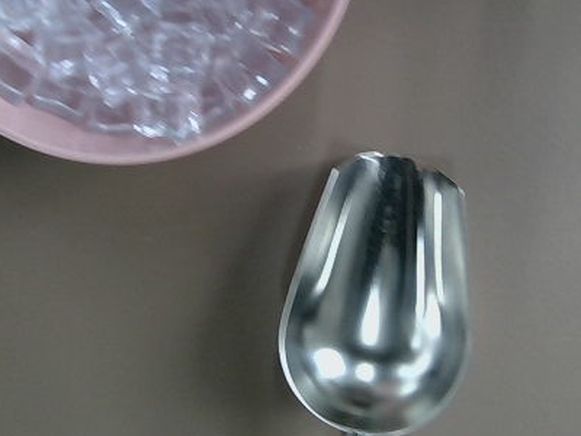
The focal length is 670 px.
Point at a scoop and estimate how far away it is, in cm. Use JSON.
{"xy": [375, 311], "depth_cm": 36.9}
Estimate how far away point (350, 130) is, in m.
0.382
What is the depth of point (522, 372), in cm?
39.9
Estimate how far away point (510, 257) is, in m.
0.391
